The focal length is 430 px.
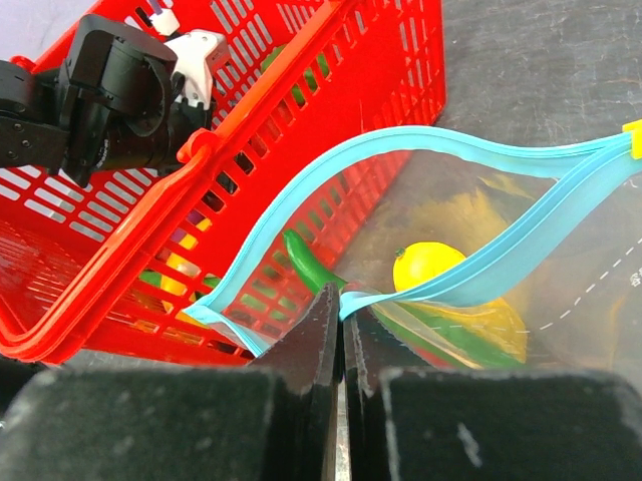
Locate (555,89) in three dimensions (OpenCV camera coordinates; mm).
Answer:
(257, -165, 457)

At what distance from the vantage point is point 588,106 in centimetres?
43.1

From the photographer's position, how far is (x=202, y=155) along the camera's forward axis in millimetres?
251

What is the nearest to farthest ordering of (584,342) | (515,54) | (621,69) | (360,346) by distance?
1. (360,346)
2. (584,342)
3. (621,69)
4. (515,54)

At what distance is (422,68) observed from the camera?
1.383 ft

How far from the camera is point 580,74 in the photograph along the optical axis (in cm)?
45.4

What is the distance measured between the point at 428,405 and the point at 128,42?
0.370 meters

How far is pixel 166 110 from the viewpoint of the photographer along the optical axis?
0.368 metres

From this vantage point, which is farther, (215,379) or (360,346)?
(360,346)

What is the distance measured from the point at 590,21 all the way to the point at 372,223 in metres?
0.350

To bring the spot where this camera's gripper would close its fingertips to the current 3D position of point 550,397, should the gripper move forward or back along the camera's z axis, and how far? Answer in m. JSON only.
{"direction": "back", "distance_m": 0.117}

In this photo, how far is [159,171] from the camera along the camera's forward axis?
46.7 cm

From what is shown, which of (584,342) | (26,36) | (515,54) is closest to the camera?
(584,342)

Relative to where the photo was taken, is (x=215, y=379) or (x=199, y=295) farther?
(x=199, y=295)

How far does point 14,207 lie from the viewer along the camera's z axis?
451mm

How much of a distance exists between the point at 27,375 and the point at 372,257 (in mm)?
439

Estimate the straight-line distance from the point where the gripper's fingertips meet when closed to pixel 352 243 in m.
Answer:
0.312

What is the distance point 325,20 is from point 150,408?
0.294 m

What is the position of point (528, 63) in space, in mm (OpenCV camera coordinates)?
(242, -206, 490)

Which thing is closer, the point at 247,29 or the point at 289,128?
the point at 289,128

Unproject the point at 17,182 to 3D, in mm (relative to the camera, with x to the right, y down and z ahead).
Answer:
(-311, -59, 461)

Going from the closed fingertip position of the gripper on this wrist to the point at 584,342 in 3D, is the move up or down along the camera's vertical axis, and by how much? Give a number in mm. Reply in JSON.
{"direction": "down", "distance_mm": 58}

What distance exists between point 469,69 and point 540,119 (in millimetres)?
121

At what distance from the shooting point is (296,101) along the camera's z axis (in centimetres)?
30.8

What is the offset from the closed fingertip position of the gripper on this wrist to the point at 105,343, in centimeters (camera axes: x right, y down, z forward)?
(-13.8, 4.5, 12.2)

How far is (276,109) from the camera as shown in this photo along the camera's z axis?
11.51 inches

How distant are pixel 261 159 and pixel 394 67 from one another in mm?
163
